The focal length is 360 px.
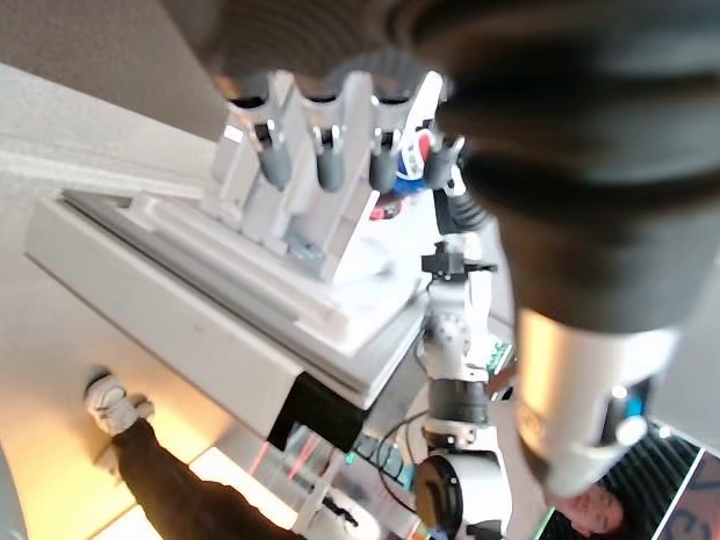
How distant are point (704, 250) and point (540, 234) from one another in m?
0.02

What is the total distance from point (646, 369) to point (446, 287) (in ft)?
1.01

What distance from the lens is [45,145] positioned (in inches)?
26.63

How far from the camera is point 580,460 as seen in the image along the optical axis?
9.4cm

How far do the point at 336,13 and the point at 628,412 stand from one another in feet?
0.34

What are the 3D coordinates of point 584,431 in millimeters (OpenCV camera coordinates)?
(56, 40, 87)

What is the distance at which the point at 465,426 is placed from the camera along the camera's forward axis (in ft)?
1.20

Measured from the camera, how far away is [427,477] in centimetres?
34.4

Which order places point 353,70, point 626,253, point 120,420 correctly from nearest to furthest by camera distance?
point 626,253, point 353,70, point 120,420

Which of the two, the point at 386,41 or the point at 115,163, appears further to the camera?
the point at 115,163

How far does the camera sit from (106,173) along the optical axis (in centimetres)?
79.4

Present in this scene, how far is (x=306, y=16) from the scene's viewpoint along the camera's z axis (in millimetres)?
70

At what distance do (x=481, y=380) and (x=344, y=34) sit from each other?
0.38 metres

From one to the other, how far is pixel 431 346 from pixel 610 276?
333mm

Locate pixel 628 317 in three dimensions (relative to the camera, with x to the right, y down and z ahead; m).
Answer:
(0.049, 0.009, 0.064)

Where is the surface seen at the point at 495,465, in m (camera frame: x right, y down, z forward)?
(0.137, 0.199, 0.356)

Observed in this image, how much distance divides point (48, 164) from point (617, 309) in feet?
2.98

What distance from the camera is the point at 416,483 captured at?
356mm

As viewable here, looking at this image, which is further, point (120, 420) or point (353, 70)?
point (120, 420)

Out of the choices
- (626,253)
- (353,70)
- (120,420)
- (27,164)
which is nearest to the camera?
(626,253)

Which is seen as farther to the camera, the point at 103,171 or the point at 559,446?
the point at 103,171

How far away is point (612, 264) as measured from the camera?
59mm

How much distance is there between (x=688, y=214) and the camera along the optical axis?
2.09 inches
